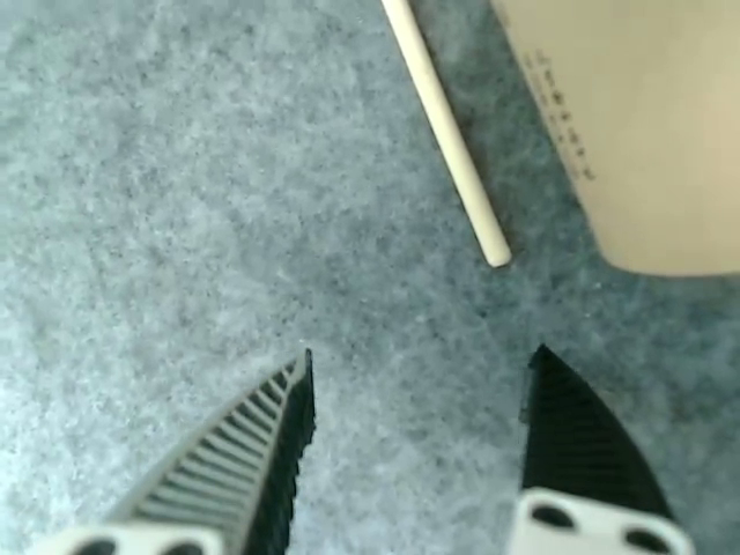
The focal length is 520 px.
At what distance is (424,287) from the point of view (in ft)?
0.418

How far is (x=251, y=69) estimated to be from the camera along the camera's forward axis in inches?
5.10

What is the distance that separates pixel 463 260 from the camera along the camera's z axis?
12.5 centimetres

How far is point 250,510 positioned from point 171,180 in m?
0.089

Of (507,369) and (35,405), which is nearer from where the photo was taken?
(507,369)

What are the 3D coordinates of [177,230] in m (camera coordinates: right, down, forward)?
(-0.050, -0.013, 0.137)

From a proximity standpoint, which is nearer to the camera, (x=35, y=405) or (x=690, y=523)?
(x=690, y=523)

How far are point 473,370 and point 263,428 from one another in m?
0.055

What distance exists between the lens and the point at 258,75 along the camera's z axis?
0.129m

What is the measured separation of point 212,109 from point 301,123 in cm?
2.4

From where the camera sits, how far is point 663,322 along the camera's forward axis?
0.391 feet

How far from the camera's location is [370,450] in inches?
5.26

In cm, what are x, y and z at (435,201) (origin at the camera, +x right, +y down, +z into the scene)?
(1.6, -1.9, 12.5)

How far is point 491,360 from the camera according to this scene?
0.415 ft

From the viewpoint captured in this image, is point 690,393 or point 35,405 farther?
point 35,405

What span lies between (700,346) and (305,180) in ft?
0.326

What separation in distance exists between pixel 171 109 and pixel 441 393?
0.326ft

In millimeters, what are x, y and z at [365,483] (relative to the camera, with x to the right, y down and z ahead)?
(0, 53, 135)

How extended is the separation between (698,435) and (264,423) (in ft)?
0.323

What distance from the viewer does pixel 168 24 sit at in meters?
0.132

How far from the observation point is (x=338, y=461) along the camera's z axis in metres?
0.135
